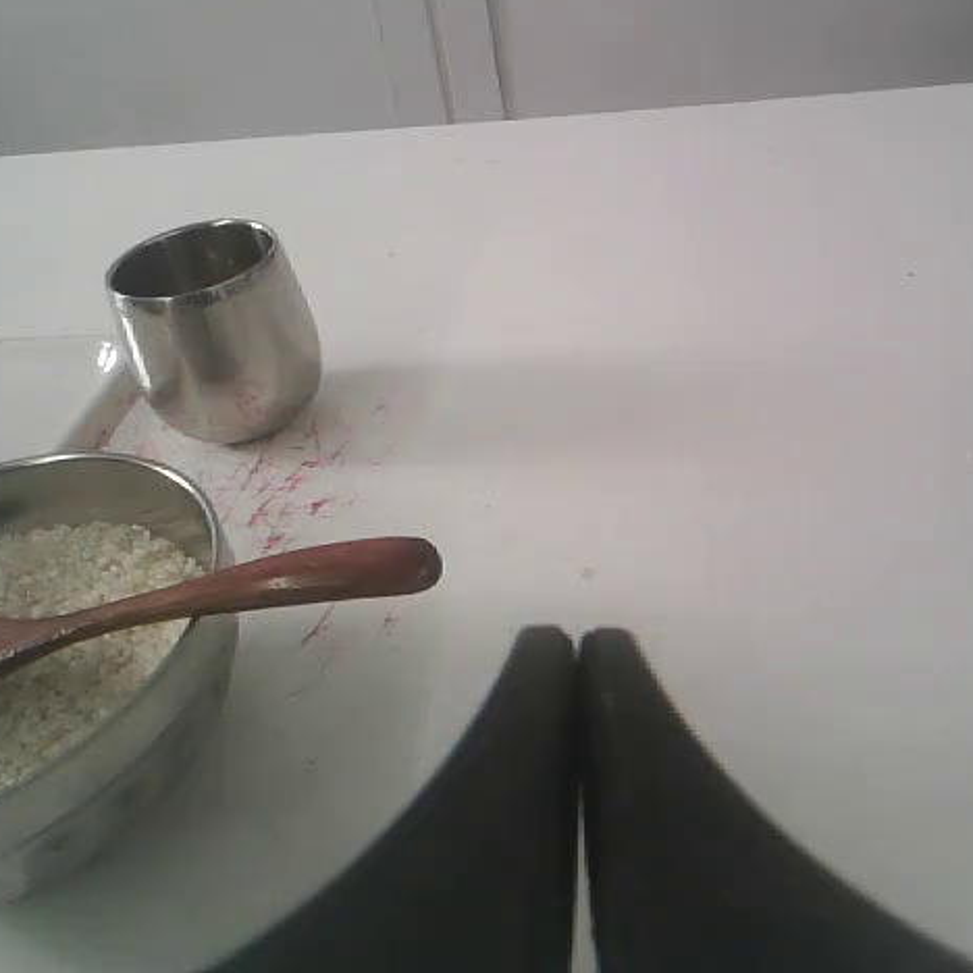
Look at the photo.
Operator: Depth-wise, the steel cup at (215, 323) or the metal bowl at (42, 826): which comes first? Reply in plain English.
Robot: Of the metal bowl at (42, 826) and the steel cup at (215, 323), the one nearer the lens is the metal bowl.
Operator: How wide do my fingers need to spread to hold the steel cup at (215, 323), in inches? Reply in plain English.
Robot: The steel cup at (215, 323) has a width of 2.9 inches.
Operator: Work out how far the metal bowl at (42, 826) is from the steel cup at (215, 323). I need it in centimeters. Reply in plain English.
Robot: The direct distance between the metal bowl at (42, 826) and the steel cup at (215, 323) works out to 21.0 centimeters.
